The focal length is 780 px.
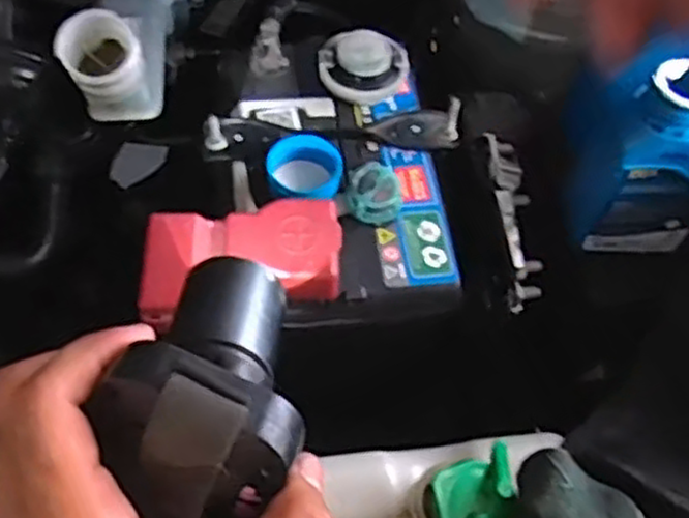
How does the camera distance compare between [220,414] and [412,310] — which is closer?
[220,414]

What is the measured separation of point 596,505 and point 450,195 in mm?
209

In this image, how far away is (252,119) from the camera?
1.540 feet

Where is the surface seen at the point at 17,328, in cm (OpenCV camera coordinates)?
(-26.5, 5.6, 62.9)

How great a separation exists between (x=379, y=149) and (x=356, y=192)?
0.044 metres

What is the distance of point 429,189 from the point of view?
1.483ft

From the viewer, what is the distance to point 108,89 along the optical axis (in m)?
0.409

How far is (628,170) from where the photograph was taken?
42.1cm

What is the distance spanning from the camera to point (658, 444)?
0.402 m

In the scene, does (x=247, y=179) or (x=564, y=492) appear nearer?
(x=564, y=492)

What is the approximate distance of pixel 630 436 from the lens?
1.337 ft

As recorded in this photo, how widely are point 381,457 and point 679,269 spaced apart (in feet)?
0.756

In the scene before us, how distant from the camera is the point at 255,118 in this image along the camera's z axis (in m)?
0.471

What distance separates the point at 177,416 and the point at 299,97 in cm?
29.2

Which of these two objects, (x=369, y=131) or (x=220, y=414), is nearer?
(x=220, y=414)

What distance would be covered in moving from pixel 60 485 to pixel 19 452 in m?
0.020

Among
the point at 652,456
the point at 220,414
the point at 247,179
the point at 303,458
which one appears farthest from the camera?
the point at 247,179

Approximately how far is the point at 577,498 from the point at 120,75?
12.00 inches

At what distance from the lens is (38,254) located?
52.7cm

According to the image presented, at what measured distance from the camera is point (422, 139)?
473 millimetres

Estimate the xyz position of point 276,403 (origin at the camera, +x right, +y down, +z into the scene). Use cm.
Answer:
(-2.2, 4.6, 25.5)

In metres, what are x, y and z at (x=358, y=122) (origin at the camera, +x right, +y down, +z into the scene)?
(0.009, -0.084, 0.476)

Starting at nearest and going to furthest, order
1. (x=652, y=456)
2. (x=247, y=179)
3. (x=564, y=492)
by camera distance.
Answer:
(x=564, y=492) < (x=652, y=456) < (x=247, y=179)
